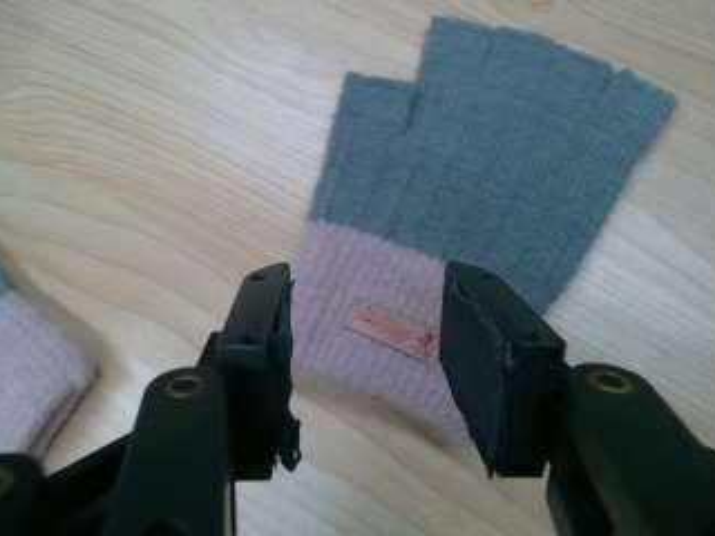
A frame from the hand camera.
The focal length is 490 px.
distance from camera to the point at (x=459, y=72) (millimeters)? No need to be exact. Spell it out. one hundred ninety-two millimetres
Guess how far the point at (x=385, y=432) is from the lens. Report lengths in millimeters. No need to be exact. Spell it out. one hundred seventy-two millimetres
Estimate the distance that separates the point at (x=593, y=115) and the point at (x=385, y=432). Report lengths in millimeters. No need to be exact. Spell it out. one hundred thirty-nine millimetres
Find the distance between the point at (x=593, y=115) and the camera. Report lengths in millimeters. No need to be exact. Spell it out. one hundred eighty-six millimetres
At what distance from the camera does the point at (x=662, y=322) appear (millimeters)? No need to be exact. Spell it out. one hundred seventy-three millimetres
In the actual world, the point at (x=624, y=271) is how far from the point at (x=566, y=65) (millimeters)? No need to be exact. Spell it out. eighty millimetres
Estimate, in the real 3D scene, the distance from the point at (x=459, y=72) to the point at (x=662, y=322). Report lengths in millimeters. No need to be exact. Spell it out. one hundred seventeen millimetres
